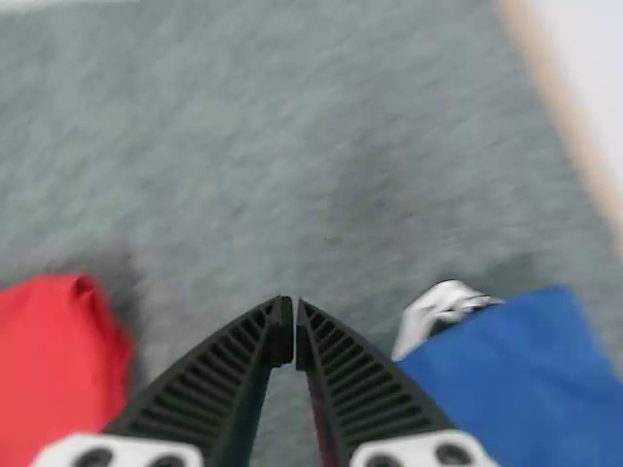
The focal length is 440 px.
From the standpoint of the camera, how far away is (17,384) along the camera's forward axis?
268mm

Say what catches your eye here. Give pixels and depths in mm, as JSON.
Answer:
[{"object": "blue shirt", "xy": [506, 360], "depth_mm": 285}]

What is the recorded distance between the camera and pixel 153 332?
301 mm

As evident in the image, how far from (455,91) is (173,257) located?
282 mm

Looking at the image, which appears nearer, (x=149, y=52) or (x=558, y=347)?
(x=558, y=347)

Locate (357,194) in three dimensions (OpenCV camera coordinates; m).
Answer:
(0.030, -0.032, 0.355)

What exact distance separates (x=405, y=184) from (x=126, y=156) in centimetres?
21.9

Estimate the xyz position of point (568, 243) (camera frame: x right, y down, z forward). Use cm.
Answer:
(21.2, 0.8, 38.0)

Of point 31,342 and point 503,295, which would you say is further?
point 503,295

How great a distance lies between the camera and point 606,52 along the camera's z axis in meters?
0.396

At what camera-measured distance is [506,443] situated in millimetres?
270

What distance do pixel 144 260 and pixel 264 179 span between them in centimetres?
10.6

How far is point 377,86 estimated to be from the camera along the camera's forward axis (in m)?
0.384

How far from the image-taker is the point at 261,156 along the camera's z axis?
0.348m

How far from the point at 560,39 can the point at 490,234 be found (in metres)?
0.228

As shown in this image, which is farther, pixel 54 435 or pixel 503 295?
pixel 503 295

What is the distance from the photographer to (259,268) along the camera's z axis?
1.068 feet

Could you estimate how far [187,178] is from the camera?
0.332 meters
